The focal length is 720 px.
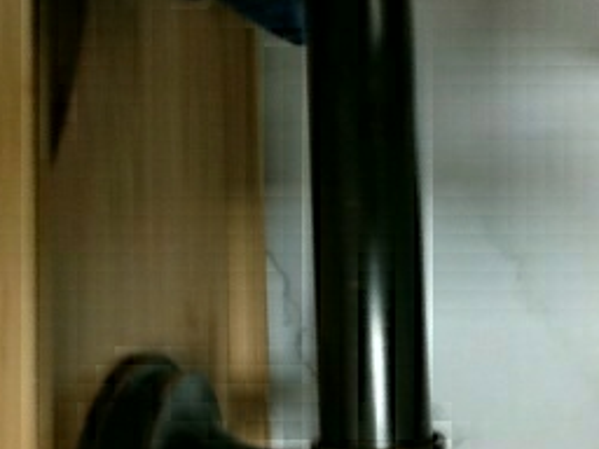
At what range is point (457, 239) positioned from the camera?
0.217 meters

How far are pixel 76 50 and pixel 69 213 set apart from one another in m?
0.028

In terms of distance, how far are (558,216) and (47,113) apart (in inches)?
6.04

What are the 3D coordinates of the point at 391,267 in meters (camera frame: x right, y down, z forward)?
(0.017, 0.008, 0.132)

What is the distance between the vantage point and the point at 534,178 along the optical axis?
213mm

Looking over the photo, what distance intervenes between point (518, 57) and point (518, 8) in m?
0.015

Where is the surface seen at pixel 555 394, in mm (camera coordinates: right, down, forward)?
(75, 50, 207)

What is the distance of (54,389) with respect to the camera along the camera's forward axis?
0.107 m

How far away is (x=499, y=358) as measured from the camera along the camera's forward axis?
21.2 centimetres

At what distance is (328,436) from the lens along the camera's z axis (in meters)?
0.132

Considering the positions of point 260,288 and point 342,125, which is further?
point 260,288

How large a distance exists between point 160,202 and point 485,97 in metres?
0.110

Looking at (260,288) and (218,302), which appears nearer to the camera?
(218,302)

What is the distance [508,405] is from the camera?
210mm

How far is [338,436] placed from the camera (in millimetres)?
130

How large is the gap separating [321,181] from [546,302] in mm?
105

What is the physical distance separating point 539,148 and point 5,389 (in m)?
0.165

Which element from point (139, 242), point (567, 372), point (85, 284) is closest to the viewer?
point (85, 284)

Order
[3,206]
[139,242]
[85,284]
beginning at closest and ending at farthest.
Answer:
[3,206]
[85,284]
[139,242]

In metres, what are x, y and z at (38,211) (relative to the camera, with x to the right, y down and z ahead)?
(-0.036, -0.002, 0.101)

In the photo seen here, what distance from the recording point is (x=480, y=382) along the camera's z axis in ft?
0.697

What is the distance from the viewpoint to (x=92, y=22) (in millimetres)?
130

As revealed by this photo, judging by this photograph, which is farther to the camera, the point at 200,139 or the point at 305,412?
the point at 305,412
